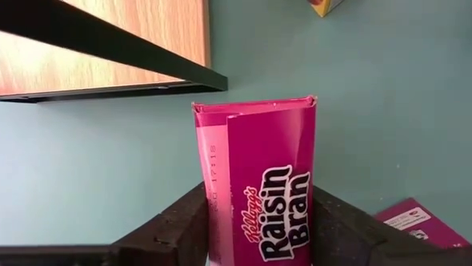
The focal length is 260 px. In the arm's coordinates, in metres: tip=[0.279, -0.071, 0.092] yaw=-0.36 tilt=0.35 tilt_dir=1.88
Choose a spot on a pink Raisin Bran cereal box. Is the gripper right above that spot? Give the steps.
Pink Raisin Bran cereal box: at (255, 135)
Where the gripper would land: (256, 192)
Offset right in the picture ≈ 0.004 m
Offset up in the picture ≈ 0.025 m
Picture right, in the arm's axes = (cos(yaw), sin(yaw)) = (cos(-0.36), sin(-0.36)) = (0.936, -0.352)
Picture up, in the arm's axes = (-sin(yaw), cos(yaw)) = (0.352, 0.936)
Move = offset right × picture right + offset up × picture up = 0.004 × (0.936, -0.352) + 0.025 × (0.352, 0.936) = (0.013, 0.022) m
New position = tip + move = (0.279, -0.071) + (0.013, 0.022) = (0.292, -0.049) m
Length of the move = √(0.013² + 0.022²) = 0.026 m
Lined up (within 0.02 m)? 0.026 ≥ 0.02, so no
